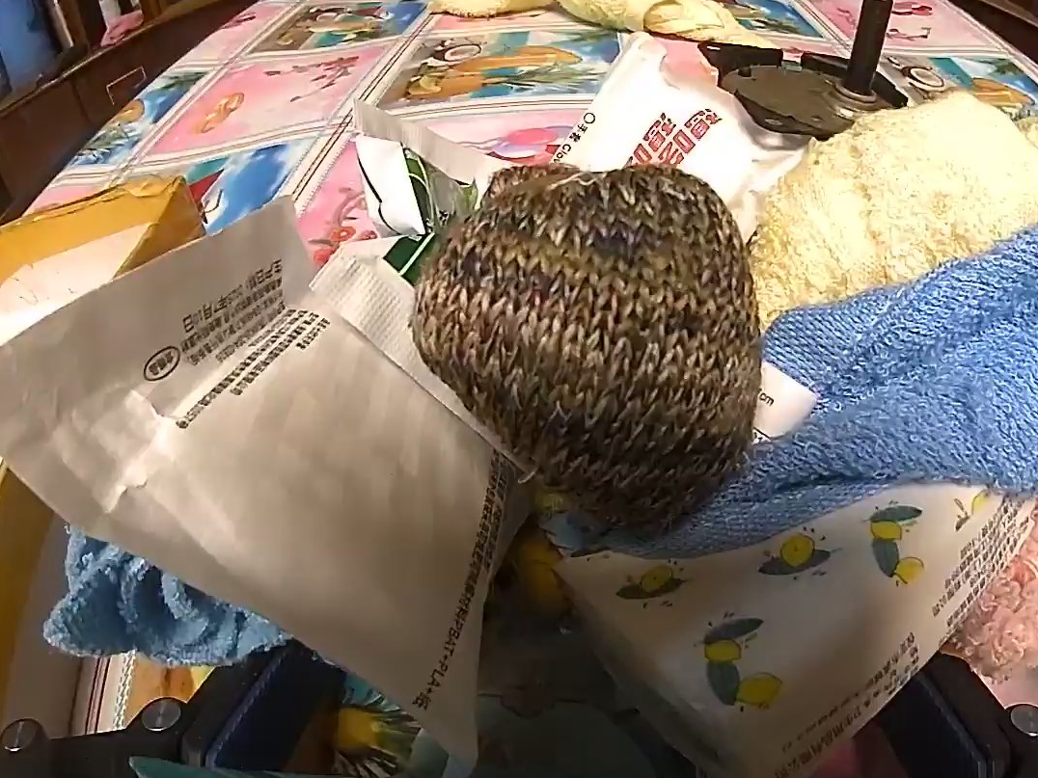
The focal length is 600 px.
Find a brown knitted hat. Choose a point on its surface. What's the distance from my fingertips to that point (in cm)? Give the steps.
Where the fingertips would meet: pixel (594, 587), depth ≈ 13.1 cm
Brown knitted hat: pixel (592, 340), depth ≈ 6.3 cm
Ahead = object depth - fingertip depth = 6.3 - 13.1 = -6.8 cm
Right of the fingertips ≈ 0.0 cm
Down from the fingertips ≈ -4.4 cm
Distance = sqrt(ahead^2 + right^2 + down^2) = sqrt((-6.8)^2 + 0.0^2 + (-4.4)^2) = 8.1 cm
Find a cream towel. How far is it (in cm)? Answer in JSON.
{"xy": [921, 186], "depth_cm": 9.3}
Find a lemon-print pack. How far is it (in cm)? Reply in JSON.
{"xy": [756, 622], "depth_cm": 7.4}
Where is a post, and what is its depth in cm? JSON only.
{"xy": [825, 82], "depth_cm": 13.9}
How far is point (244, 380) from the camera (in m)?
0.069
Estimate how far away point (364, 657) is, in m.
0.067
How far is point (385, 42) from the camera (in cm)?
32.2
